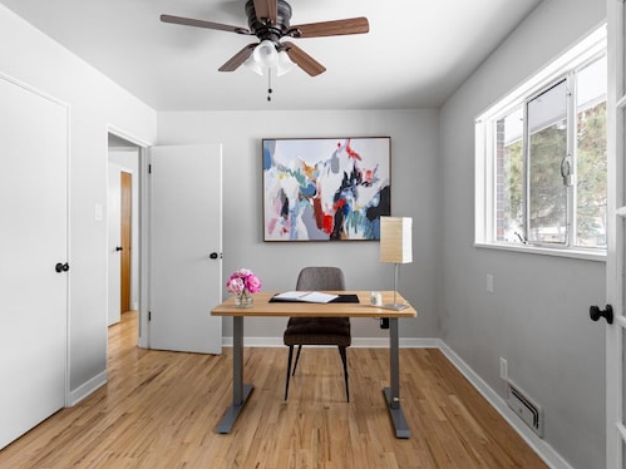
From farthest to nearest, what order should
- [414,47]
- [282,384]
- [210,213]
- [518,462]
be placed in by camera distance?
[210,213] > [282,384] > [414,47] > [518,462]

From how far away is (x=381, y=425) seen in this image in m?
2.36

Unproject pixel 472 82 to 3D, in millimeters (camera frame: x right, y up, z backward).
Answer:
(1278, 1224, -3026)

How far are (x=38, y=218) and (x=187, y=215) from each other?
1.43 metres

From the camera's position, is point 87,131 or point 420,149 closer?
point 87,131

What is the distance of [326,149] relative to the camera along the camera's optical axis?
3850mm

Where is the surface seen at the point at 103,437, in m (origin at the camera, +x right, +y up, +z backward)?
(-1.22, -1.18, -2.29)

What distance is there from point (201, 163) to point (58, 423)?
2309mm

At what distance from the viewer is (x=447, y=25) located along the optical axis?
226 centimetres

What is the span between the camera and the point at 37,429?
238cm

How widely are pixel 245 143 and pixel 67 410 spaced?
2.67m

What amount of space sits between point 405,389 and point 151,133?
3.35m

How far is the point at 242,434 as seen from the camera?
2.28m

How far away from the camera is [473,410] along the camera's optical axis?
8.36ft

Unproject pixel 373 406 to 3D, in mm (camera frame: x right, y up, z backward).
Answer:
(404, -1150, -2599)

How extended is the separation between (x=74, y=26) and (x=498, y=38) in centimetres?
263

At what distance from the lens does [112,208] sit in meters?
5.03

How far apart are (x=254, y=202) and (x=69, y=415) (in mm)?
2272

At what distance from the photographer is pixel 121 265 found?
17.5 feet

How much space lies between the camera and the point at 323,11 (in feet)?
6.96

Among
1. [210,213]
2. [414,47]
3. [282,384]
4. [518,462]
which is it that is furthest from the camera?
[210,213]

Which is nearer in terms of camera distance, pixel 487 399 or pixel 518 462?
pixel 518 462
